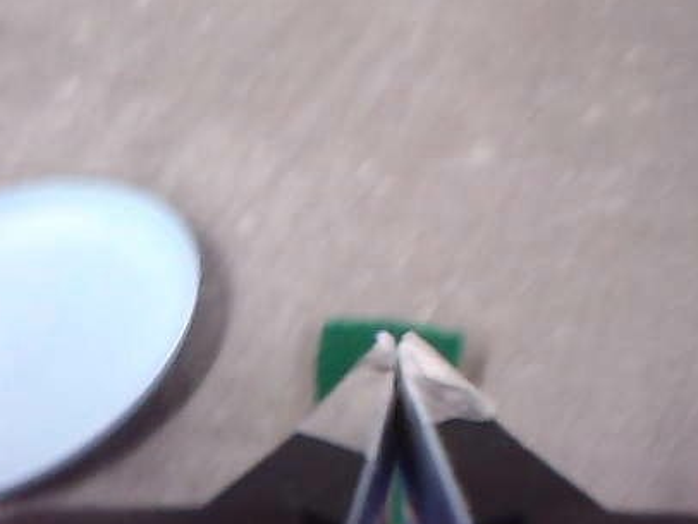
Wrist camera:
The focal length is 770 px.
**Question:** Is point (379,440) nearer than 77 millimetres to the camera or not?
1. No
2. Yes
**Answer:** 1. No

**Question:** Tell me the distance from the viewpoint to point (413,258).
1. 81 millimetres
2. 250 millimetres
3. 442 millimetres
4. 142 millimetres
**Answer:** 3. 442 millimetres

**Question:** How far into the scene is point (57,66), counting from the camera?
1. 625 millimetres
2. 1325 millimetres
**Answer:** 1. 625 millimetres

**Question:** Is the separation between point (355,243) and the camera under 300 millimetres?
1. No
2. Yes
**Answer:** 1. No

**Question:** From this vantage point, how far off is point (238,339)?
1. 901 millimetres
2. 4293 millimetres
3. 1967 millimetres
4. 413 millimetres
**Answer:** 4. 413 millimetres

**Question:** From this vantage point, how far off is point (465,231)?
1. 114 millimetres
2. 452 millimetres
3. 227 millimetres
4. 899 millimetres
**Answer:** 2. 452 millimetres

**Question:** Could you estimate how far point (35,390) is from the camera?
1. 783 millimetres
2. 394 millimetres
**Answer:** 2. 394 millimetres

